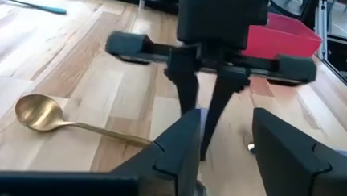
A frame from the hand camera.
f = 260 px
How far apart sideways are the gripper tips and the gold spoon at 37,113, and in what direction? (in centimetres) left by 16.5
how far in front of the tool tip is the gold spoon at 37,113, along the approach
(in centimetres) Digits only. 11.2
